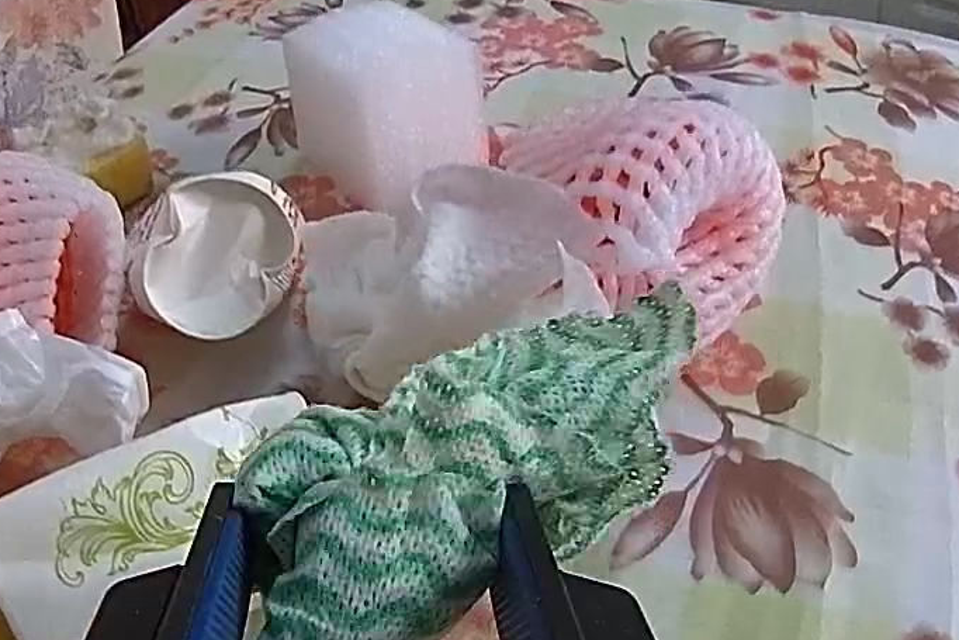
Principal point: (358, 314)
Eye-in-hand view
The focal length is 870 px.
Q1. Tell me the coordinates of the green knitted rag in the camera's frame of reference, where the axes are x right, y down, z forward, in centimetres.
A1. 0.2, 2.7, 11.6

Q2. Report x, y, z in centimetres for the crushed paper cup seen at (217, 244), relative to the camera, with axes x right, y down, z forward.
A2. -4.7, -1.8, 26.9

